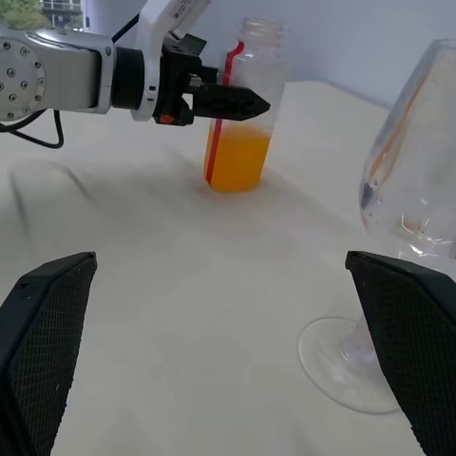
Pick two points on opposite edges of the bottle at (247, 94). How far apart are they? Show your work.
Real span ≈ 16.0 cm
Opposite edges: (223, 191), (267, 19)
Span in the image = √((267 - 223)² + (191 - 19)²) = 178 px
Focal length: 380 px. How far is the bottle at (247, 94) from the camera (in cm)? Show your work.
Depth = focal length · real span / span in the image = 380 · 16.0 / 178 = 34.2 cm
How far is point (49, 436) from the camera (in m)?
0.07
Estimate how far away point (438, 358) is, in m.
0.07
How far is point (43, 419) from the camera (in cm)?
6.7
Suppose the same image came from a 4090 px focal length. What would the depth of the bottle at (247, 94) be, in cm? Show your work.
Depth = focal length · real span / span in the image = 4090 · 16.0 / 178 = 367.6 cm
